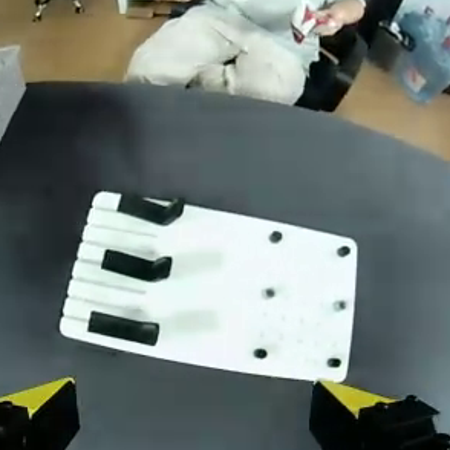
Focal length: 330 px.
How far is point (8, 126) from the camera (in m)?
0.366
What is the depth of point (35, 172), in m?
0.350
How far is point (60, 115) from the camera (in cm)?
37.4
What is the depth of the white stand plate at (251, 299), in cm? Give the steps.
Real size ≈ 15.9 cm
Opposite edges: (200, 364), (229, 212)
Size in the image = √((229 - 200)² + (364 - 212)²) = 155 px
Depth = focal length × real size / size in the image = 330 × 15.9 / 155 = 33.9 cm
